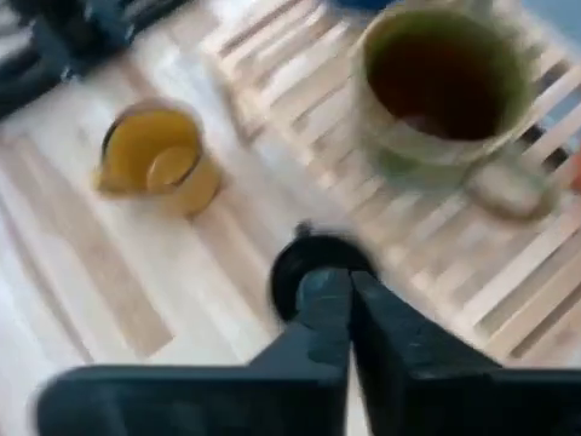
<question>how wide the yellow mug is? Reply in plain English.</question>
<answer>The yellow mug measures 5.0 in across.</answer>
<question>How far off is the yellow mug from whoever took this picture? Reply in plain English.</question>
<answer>The yellow mug appears at a camera distance of 19.9 in.</answer>
